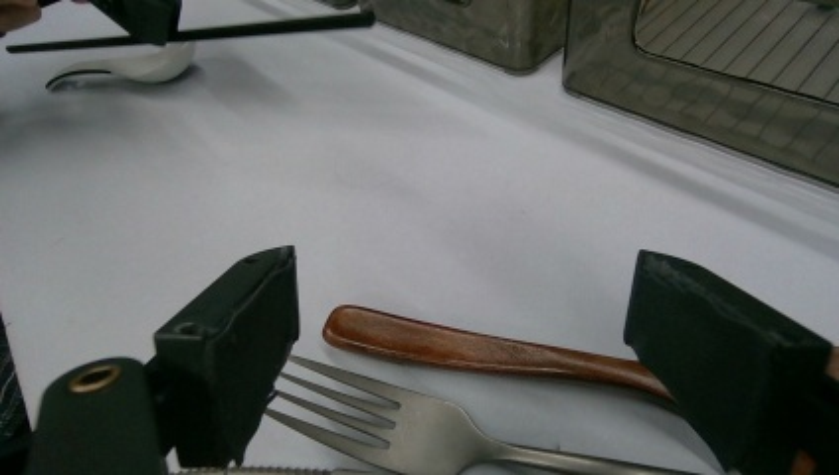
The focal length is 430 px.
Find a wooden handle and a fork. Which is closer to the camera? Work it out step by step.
Wooden handle: at (363, 331), depth: about 14.7 cm
Fork: at (430, 436), depth: about 12.7 cm
Compare the depths: 12.7 < 14.7
Closer: fork
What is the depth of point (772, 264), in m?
0.143
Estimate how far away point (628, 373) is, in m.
0.125
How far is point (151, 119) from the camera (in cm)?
27.4
